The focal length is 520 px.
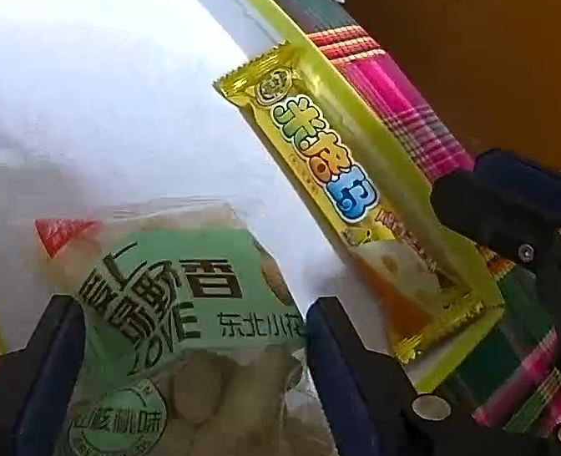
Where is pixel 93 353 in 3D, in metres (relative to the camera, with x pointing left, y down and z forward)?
(0.041, 0.029, 0.107)

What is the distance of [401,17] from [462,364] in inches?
35.26

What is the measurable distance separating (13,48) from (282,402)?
18.5 cm

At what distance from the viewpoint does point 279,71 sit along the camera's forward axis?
0.672 feet

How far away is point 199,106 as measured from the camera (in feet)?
0.698

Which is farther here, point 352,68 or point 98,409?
point 352,68

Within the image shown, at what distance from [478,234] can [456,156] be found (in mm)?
122

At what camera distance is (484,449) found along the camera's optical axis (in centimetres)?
7.4

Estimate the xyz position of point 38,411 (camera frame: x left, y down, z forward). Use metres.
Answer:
(0.039, 0.032, 0.076)

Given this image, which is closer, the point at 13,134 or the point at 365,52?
the point at 13,134

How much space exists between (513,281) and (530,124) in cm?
71.2

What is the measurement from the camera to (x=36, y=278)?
0.156m

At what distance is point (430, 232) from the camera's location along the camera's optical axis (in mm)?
185

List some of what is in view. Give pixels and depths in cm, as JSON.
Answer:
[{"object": "yellow snack bar", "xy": [353, 195], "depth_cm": 18.6}, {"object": "green peanut bag", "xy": [186, 336], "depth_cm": 10.2}]

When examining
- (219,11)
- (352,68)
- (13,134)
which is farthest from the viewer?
(352,68)

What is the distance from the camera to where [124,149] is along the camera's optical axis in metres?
0.190

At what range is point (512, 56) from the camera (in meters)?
0.797

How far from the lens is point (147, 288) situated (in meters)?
0.108
